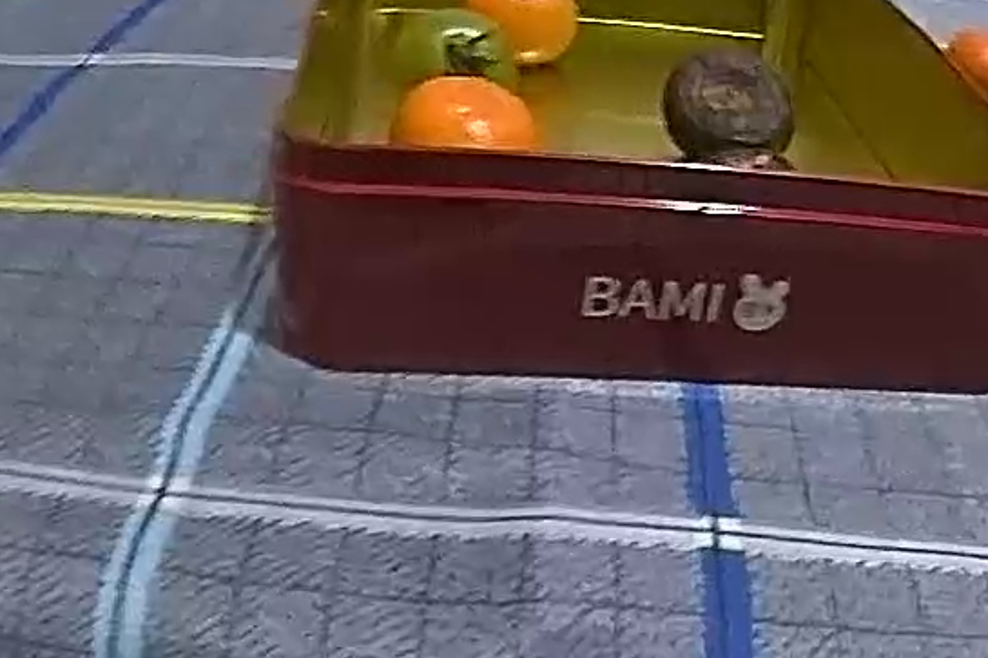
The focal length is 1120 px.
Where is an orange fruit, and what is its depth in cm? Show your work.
Pixel: (443, 113)
Edge pixels: (398, 110), (532, 115)
Size in the image = √((532 - 398)² + (115 - 110)²) = 134 px
Actual size ≈ 3.4 cm
Depth = focal length · actual size / size in the image = 1120 · 3.4 / 134 = 28.4 cm
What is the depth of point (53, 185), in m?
0.30
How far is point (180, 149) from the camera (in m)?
0.32
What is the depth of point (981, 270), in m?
0.23
